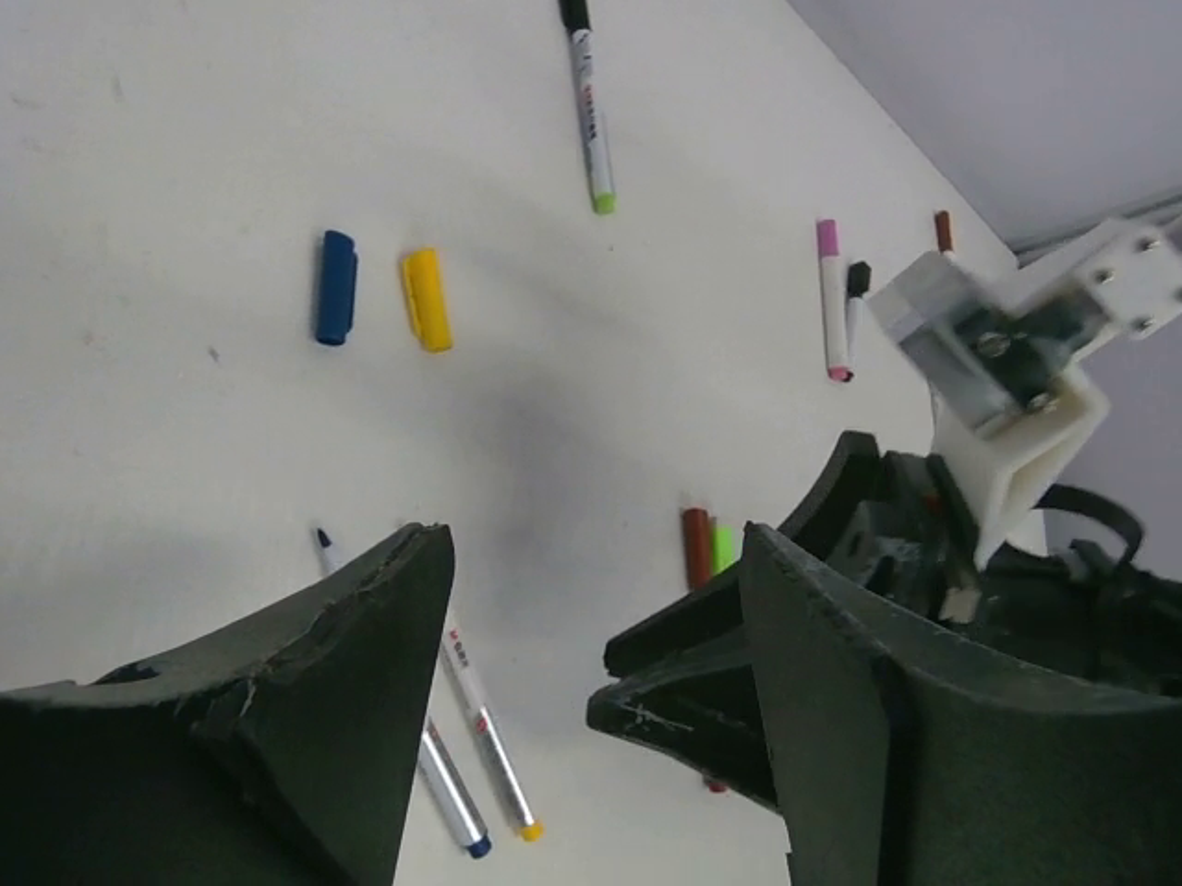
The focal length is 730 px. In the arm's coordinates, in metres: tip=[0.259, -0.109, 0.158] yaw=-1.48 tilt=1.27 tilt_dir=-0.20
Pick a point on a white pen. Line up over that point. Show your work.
White pen: at (436, 766)
Where the gripper would land: (316, 582)
Gap right in the picture ≈ 0.048 m
Gap up in the picture ≈ -0.064 m
Picture right, in the arm's axes = (cos(yaw), sin(yaw)) = (cos(-1.48), sin(-1.48)) = (0.091, -0.996)
Picture up, in the arm's axes = (-sin(yaw), cos(yaw)) = (0.996, 0.091)
Move = gap right × picture right + gap up × picture up = 0.048 × (0.091, -0.996) + (-0.064) × (0.996, 0.091) = (-0.059, -0.054) m
Goal = tip + move = (0.259, -0.109) + (-0.059, -0.054) = (0.200, -0.163) m
Distance to move = √((-0.059)² + (-0.054)²) = 0.080 m
Lined up before the move (within 0.02 m)? 0.080 ≥ 0.02, so no
